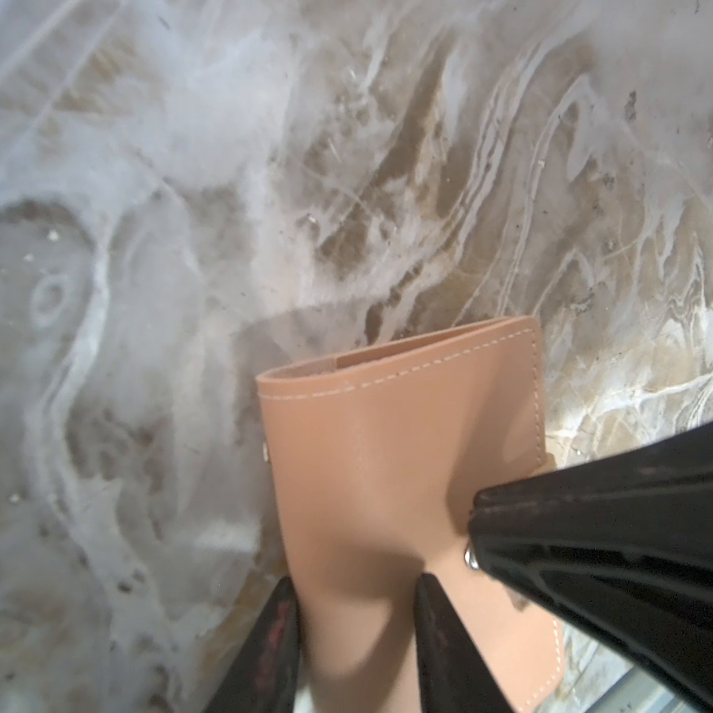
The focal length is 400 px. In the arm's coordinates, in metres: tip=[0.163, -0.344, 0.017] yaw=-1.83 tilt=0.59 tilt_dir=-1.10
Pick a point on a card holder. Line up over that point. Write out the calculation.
Card holder: at (380, 444)
Going straight down, the gripper lands at: (353, 606)
Offset right in the picture ≈ 0.000 m
Offset up in the picture ≈ 0.037 m
Picture right, in the arm's axes = (cos(yaw), sin(yaw)) = (cos(-1.83), sin(-1.83)) = (-0.256, -0.967)
Picture up, in the arm's axes = (-sin(yaw), cos(yaw)) = (0.967, -0.256)
Move = offset right · picture right + offset up · picture up = 0.000 · (-0.256, -0.967) + 0.037 · (0.967, -0.256) = (0.036, -0.009) m
New position = tip + move = (0.163, -0.344) + (0.036, -0.009) = (0.199, -0.353) m
Length of the move = √(0.036² + (-0.009)²) = 0.037 m
Lined up to begin with (within 0.02 m)? 0.037 ≥ 0.02, so no
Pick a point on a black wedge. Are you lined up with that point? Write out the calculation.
Black wedge: at (475, 530)
Going straight down, the gripper lands at: (353, 606)
Offset right in the picture ≈ 0.021 m
Offset up in the picture ≈ 0.019 m
Picture right, in the arm's axes = (cos(yaw), sin(yaw)) = (cos(-1.83), sin(-1.83)) = (-0.256, -0.967)
Picture up, in the arm's axes = (-sin(yaw), cos(yaw)) = (0.967, -0.256)
Move = offset right · picture right + offset up · picture up = 0.021 · (-0.256, -0.967) + 0.019 · (0.967, -0.256) = (0.013, -0.025) m
New position = tip + move = (0.163, -0.344) + (0.013, -0.025) = (0.176, -0.369) m
Length of the move = √(0.013² + (-0.025)²) = 0.028 m
Lined up (within 0.02 m)? 0.028 ≥ 0.02, so no
